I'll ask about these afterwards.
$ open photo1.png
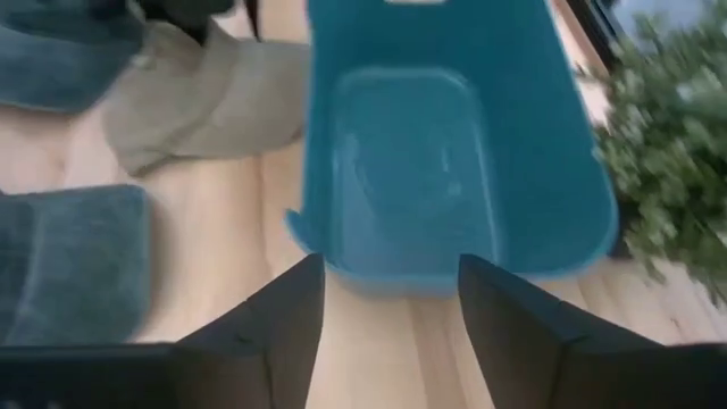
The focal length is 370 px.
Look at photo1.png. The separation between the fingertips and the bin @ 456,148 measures 11 inches.
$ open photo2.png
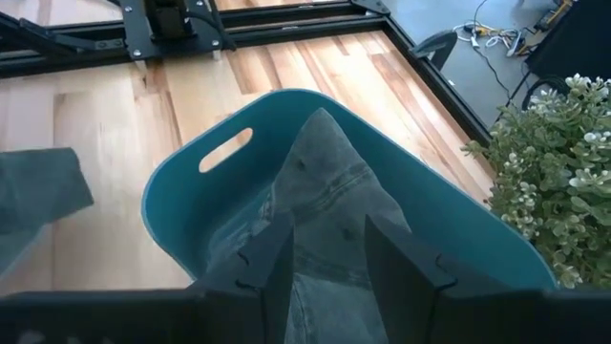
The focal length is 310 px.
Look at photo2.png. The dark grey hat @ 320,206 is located 5 inches from the end effector's fingertips.
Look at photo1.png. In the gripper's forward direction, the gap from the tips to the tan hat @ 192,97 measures 11 inches.
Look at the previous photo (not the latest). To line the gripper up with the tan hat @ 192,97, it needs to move 7 inches to the left.
